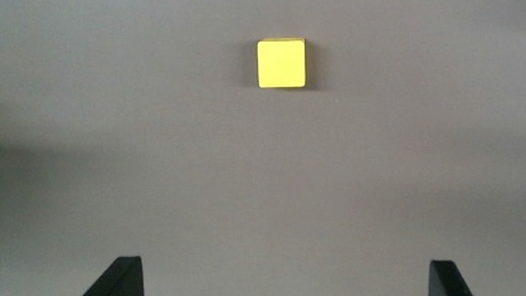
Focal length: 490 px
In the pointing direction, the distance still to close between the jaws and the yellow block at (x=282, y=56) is 36.2 cm.
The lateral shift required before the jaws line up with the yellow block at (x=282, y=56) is 2.8 cm left.
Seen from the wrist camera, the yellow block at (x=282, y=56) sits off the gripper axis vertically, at 6.0 cm up.
